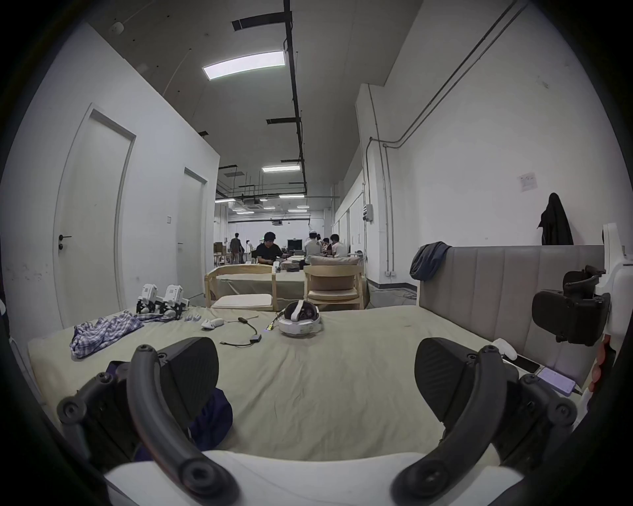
1. Which is the far one, the spot at x=240, y=226 or the spot at x=436, y=182?
The spot at x=240, y=226.
2. I'd like the distance from the camera to the spot at x=461, y=151.
Around 177 centimeters.
3. Which is closer to where the photo was taken from, the spot at x=162, y=243 or the spot at x=346, y=229?
The spot at x=162, y=243.
4. how far between the spot at x=240, y=226 and the spot at x=449, y=203
Around 680 centimeters.
